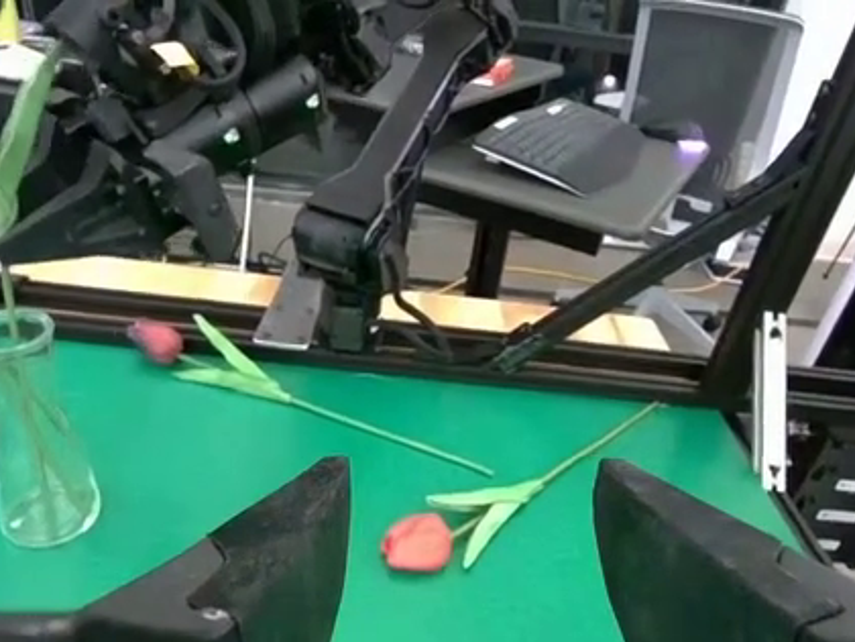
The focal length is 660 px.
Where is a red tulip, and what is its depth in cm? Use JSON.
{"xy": [153, 335], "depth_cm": 57.1}
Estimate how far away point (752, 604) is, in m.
0.064
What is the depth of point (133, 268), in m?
0.712
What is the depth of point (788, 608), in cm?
6.1
